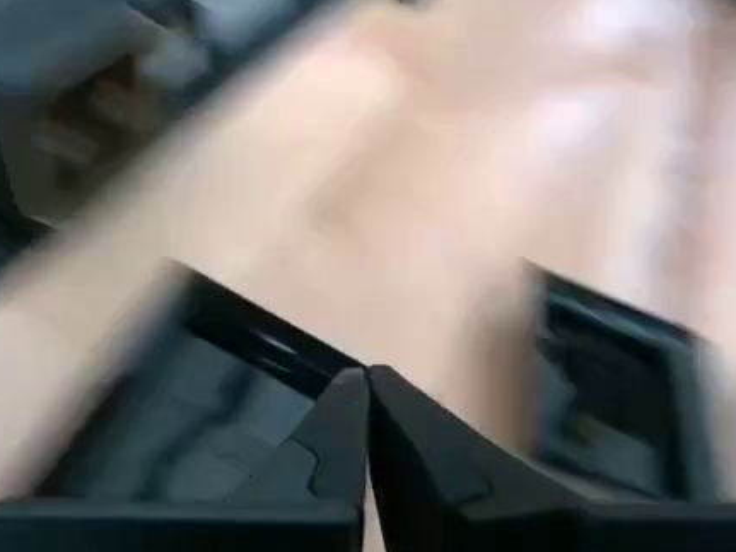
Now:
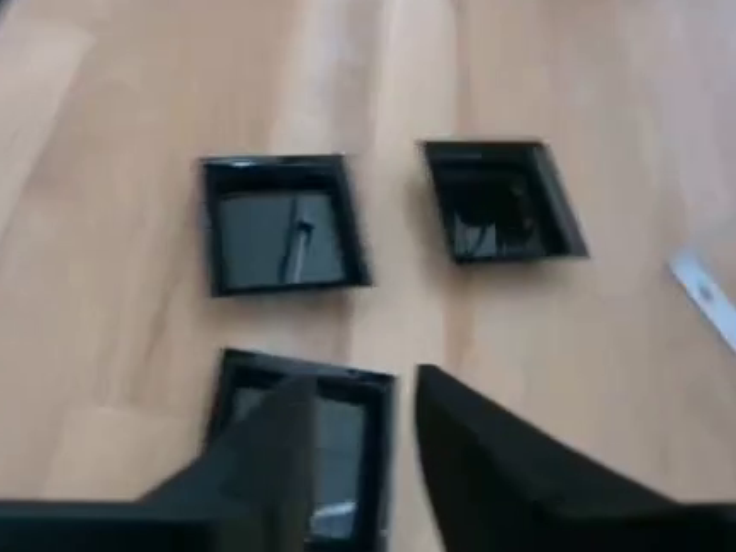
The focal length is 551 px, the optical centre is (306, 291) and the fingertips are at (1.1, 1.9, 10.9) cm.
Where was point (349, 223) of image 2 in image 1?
[688, 424]
